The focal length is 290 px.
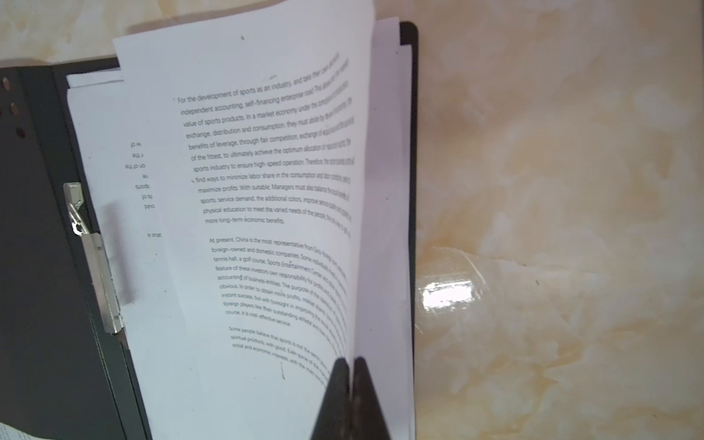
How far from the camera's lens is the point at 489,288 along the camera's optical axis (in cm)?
17.3

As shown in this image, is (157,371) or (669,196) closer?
(669,196)

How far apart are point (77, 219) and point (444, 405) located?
28.2 cm

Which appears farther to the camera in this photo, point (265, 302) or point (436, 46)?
point (265, 302)

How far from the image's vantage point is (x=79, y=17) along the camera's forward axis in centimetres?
17.4

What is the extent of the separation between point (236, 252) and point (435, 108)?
5.77 inches

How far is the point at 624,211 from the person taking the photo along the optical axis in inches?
5.84

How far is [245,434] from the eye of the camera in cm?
24.0

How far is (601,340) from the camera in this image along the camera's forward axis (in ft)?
0.555

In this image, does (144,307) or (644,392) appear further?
(144,307)

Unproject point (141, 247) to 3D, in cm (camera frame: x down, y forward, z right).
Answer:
(1.8, 20.6, -14.9)

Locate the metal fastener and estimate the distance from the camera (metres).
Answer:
(99, 270), 0.197 metres

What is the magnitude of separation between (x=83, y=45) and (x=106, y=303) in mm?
159

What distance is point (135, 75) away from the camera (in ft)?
0.572

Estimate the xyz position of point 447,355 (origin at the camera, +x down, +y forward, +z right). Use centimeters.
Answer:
(8.0, 19.0, 6.0)

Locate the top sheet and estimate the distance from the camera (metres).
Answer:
(258, 197), 0.179 metres

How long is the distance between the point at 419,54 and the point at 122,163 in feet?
0.639

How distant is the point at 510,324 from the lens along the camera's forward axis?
17.6 cm

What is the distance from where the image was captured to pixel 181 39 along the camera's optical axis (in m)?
0.165
